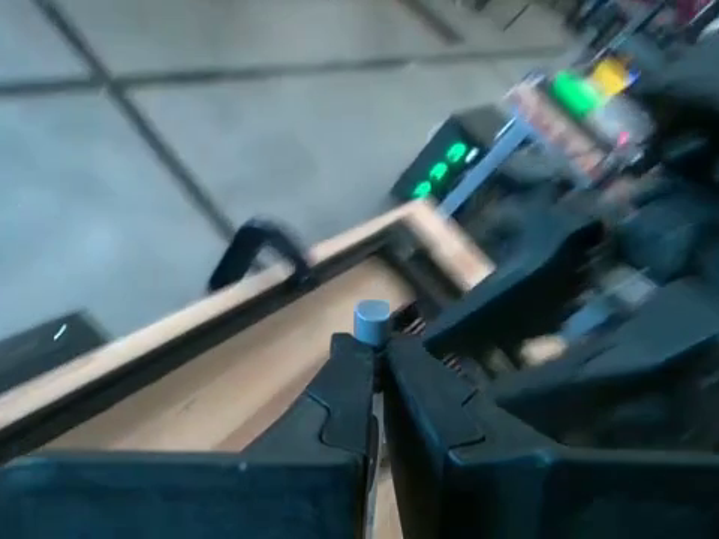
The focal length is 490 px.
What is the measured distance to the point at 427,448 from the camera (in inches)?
2.69

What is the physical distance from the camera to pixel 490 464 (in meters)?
0.052

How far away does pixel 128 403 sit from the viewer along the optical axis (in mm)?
352

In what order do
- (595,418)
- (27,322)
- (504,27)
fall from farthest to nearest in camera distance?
(504,27) → (27,322) → (595,418)

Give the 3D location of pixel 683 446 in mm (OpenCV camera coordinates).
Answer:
(104, 57, 161)

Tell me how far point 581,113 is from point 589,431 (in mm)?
1626

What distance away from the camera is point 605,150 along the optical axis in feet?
4.828

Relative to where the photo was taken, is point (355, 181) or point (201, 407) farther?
point (355, 181)

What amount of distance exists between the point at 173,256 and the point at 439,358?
1.454m

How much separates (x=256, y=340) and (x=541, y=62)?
231.00 inches

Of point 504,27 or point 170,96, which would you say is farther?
point 504,27

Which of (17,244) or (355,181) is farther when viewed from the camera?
(355,181)

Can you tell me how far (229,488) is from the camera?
0.110 ft

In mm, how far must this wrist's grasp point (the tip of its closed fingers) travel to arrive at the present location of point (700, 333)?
98

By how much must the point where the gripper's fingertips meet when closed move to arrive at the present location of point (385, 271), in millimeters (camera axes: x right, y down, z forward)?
(27, -17, 495)

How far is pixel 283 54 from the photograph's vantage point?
269.6 centimetres

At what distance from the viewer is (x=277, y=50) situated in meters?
2.689

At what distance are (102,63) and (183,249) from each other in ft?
3.113

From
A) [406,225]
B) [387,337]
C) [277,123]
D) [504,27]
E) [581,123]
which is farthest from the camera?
[504,27]

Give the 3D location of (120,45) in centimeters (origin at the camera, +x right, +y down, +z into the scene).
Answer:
(-102.3, -95.7, 201.0)

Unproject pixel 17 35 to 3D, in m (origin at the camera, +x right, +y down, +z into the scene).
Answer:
(-1.275, -0.873, 1.724)

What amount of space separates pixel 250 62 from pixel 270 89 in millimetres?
199

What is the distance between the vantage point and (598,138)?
4.942 feet

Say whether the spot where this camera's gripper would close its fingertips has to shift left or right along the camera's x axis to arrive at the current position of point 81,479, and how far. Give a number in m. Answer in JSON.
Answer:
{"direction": "left", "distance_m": 0.023}

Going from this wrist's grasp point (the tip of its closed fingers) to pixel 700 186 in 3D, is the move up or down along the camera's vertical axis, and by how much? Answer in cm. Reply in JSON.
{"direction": "up", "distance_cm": 5.0}

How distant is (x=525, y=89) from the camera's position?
4.888ft

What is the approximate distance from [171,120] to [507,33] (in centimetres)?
460.4
